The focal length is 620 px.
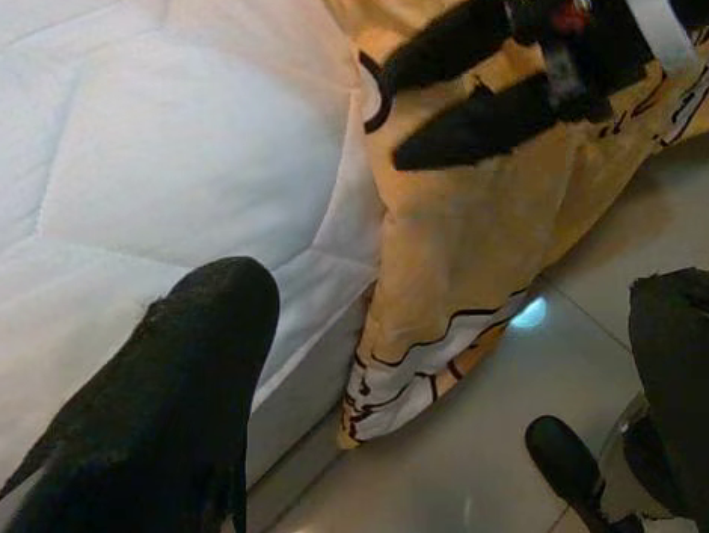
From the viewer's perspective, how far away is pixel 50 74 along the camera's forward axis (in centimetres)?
26.9

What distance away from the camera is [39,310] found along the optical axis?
0.797ft

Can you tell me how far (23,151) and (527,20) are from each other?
20.2cm

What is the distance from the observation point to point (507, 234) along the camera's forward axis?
0.387 metres

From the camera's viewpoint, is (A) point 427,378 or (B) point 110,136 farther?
(A) point 427,378

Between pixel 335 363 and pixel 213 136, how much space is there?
18.2 centimetres

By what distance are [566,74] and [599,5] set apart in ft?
0.077

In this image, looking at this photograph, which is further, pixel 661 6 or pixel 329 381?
pixel 329 381

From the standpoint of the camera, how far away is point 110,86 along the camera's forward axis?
26.9cm

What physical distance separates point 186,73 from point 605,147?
376 mm

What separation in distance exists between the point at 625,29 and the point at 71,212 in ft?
0.697

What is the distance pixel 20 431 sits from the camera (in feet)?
0.791

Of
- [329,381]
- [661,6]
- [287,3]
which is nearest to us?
[661,6]

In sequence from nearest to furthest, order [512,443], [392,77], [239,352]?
1. [239,352]
2. [392,77]
3. [512,443]

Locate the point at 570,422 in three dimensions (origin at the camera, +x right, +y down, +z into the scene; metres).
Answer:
(0.283, 0.204, 0.788)

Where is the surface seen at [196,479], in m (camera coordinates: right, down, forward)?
(-0.018, 0.024, 0.072)

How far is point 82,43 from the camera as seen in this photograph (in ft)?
0.907

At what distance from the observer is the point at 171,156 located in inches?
10.40

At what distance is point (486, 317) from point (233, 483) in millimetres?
377

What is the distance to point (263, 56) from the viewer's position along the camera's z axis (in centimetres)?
28.2

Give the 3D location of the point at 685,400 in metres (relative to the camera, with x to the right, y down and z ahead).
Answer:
(0.046, 0.019, 0.082)

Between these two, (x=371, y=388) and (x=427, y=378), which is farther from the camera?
(x=427, y=378)

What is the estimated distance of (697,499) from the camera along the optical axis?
78mm
